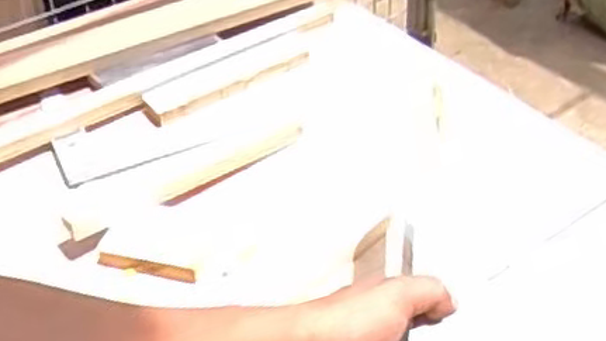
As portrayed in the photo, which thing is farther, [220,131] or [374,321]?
[220,131]

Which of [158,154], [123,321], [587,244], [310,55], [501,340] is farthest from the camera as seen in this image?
[310,55]

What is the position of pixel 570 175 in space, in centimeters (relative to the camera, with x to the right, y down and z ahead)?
(26.2, 0.5, 84.8)

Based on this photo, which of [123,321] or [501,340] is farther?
[501,340]

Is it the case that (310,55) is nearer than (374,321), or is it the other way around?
(374,321)

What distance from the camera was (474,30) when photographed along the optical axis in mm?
2754

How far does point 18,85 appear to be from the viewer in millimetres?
999

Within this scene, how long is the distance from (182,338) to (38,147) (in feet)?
1.810

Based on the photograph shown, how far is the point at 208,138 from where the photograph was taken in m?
0.933

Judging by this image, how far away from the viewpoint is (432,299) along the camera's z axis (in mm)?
517

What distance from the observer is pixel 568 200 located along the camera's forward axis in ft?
2.692

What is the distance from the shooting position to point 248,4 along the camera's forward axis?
1.077 m

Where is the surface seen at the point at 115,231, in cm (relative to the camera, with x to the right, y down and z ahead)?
(-17.1, 5.6, 79.4)

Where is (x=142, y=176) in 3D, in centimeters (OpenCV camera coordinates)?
(-16.7, 0.7, 90.1)

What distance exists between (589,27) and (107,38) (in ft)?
6.762

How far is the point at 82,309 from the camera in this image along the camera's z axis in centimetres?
39.9

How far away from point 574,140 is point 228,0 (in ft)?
1.497

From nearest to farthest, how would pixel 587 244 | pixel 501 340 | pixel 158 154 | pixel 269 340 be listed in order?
pixel 269 340 < pixel 501 340 < pixel 587 244 < pixel 158 154

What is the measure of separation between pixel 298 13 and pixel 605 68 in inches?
70.68

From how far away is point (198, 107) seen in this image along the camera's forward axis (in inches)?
38.38

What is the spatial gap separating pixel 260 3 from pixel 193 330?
709 millimetres

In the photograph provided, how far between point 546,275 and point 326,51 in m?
0.411

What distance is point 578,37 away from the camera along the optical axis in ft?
8.967
